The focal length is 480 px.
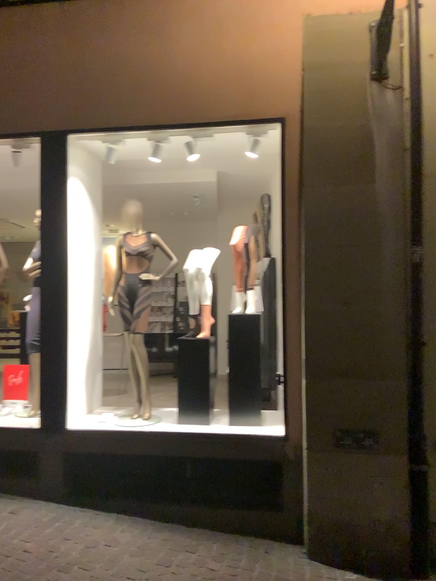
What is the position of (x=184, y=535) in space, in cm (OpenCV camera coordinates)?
(-24, 179, 343)

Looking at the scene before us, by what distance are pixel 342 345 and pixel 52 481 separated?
8.22 feet

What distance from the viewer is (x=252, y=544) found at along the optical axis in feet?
11.1

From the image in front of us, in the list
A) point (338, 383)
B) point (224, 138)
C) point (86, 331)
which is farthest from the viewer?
point (86, 331)

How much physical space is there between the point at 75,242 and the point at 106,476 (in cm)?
192

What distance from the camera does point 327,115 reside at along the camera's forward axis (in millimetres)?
3561

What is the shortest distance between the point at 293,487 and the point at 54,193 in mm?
2933

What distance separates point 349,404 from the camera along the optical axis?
3.38 meters

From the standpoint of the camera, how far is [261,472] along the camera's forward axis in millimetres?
3785

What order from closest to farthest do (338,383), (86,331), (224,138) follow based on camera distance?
(338,383), (224,138), (86,331)

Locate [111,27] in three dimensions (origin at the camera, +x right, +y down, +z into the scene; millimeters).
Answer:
(-848, -2060, 3863)

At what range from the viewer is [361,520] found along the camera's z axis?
3307mm

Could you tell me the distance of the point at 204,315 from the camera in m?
4.05

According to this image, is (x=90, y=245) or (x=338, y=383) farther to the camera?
(x=90, y=245)

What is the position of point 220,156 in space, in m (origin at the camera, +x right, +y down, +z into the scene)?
(0.03, -1.20, 4.54)

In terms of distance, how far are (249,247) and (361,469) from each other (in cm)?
191

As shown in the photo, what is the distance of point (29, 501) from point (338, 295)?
9.25 ft

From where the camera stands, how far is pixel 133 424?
3824 millimetres

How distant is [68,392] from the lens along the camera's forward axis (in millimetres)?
3930

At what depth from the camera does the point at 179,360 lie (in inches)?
156

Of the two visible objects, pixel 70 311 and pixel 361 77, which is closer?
pixel 361 77

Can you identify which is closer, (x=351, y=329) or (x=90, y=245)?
(x=351, y=329)

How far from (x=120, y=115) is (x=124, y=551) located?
317 cm
